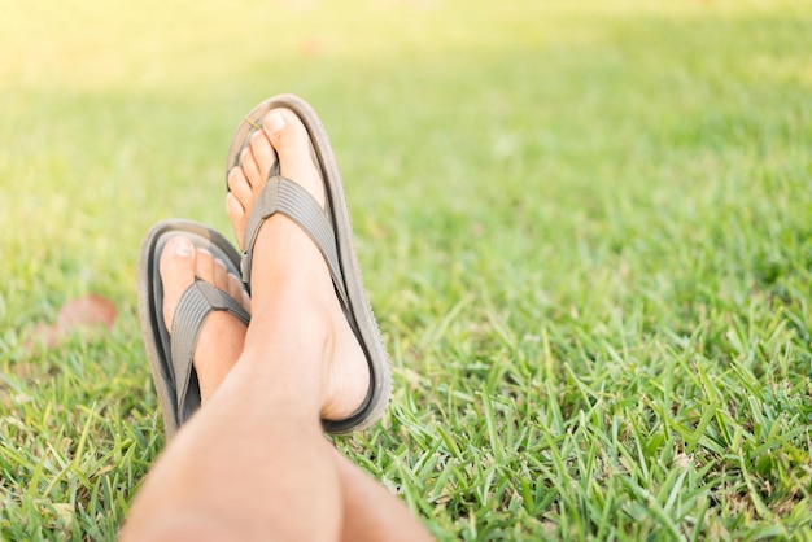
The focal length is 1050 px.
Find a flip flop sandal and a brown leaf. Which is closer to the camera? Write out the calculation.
Flip flop sandal: at (326, 240), depth ≈ 84.6 cm
Brown leaf: at (74, 320), depth ≈ 96.2 cm
Compare the depths: 84.6 < 96.2
Answer: flip flop sandal
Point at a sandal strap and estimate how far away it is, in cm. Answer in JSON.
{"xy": [192, 327], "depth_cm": 83.1}
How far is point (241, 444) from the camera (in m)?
0.617
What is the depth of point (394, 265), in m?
1.064
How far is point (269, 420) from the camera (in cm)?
63.4
